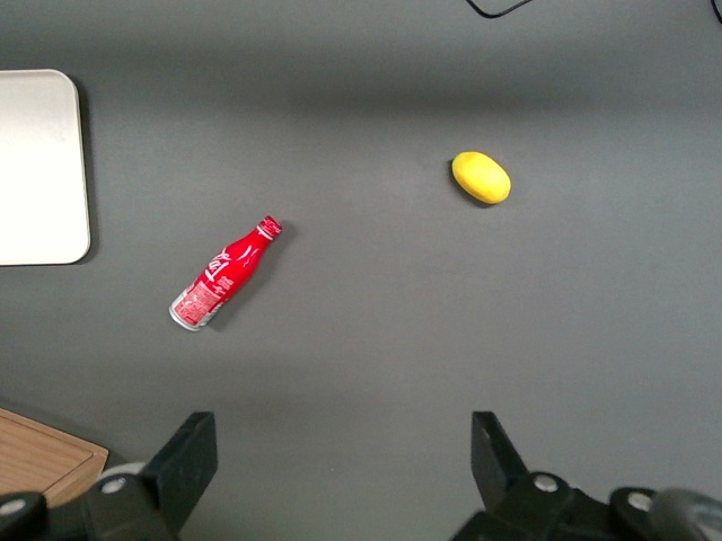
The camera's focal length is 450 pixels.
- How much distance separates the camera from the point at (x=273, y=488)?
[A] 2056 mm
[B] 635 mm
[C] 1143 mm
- B
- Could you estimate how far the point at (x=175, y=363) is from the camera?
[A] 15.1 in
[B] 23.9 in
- B
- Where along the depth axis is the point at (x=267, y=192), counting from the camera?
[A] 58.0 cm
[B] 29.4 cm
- A
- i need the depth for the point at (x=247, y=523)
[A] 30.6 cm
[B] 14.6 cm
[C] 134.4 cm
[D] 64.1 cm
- D
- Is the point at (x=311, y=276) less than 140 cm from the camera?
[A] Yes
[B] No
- A
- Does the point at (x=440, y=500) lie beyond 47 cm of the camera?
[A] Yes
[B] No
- A
